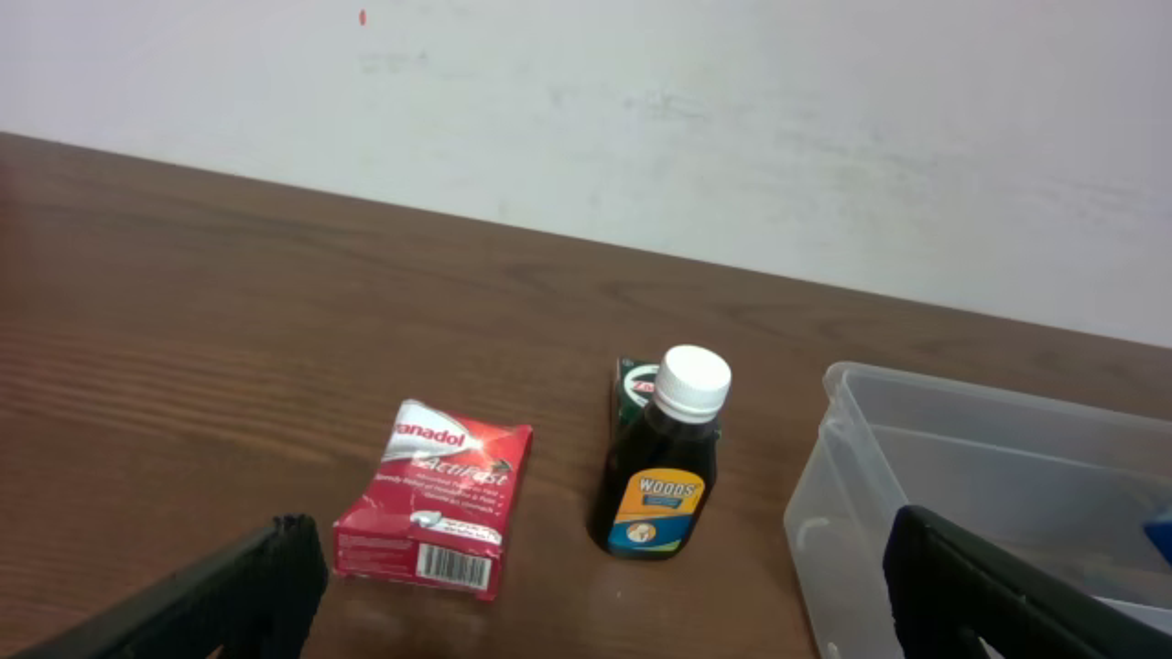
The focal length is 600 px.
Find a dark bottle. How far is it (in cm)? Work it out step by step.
Pixel: (661, 458)
Edges: (621, 434), (714, 477)
Size in the image = sqrt((714 - 621)^2 + (477 - 434)^2) = 102 px
True size ≈ 4.6 cm
Depth = focal length * true size / size in the image = 600 * 4.6 / 102 = 27.1 cm
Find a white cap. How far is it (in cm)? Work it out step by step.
Pixel: (693, 378)
Edges: (680, 420), (703, 349)
Size in the image = sqrt((703 - 680)^2 + (420 - 349)^2) = 75 px
True size ≈ 3.2 cm
Depth = focal length * true size / size in the image = 600 * 3.2 / 75 = 25.6 cm
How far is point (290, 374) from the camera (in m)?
0.360
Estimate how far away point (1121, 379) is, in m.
0.587
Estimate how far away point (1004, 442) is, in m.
0.318
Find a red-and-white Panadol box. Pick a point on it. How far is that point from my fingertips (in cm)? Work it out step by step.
Where the fingertips would meet: pixel (584, 541), depth ≈ 9.5 cm
Red-and-white Panadol box: pixel (422, 531), depth ≈ 24.5 cm
Ahead = object depth - fingertip depth = 24.5 - 9.5 = 15.0 cm
Right of the fingertips ≈ -6.9 cm
Down from the fingertips ≈ 4.9 cm
Straight-line distance = sqrt(ahead^2 + right^2 + down^2) = sqrt(15.0^2 + (-6.9)^2 + 4.9^2) = 17.2 cm
